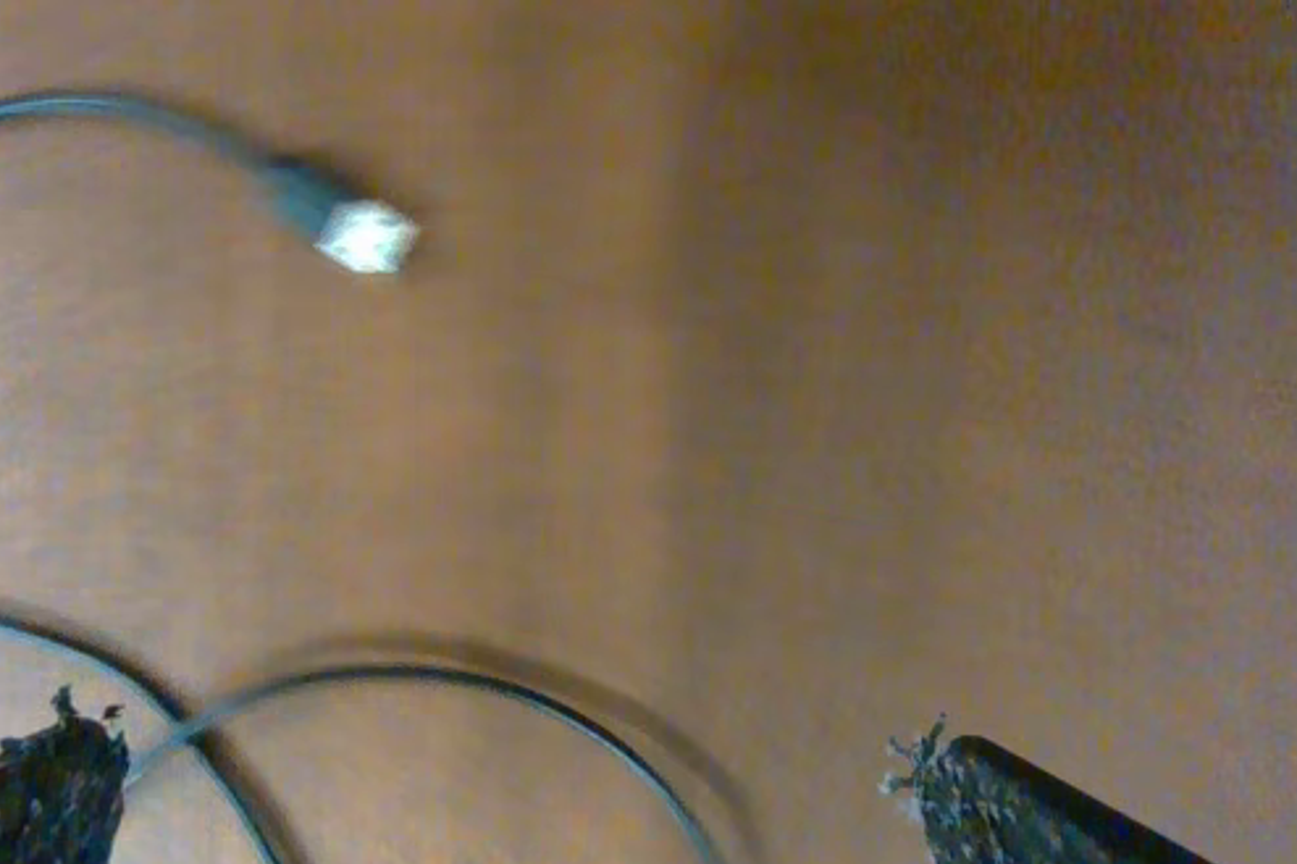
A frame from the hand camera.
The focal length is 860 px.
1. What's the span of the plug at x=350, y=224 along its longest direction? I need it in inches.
Approximately 1.4in
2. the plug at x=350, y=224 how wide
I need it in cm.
Approximately 1.6cm
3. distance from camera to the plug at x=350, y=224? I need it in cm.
Approximately 20.2cm
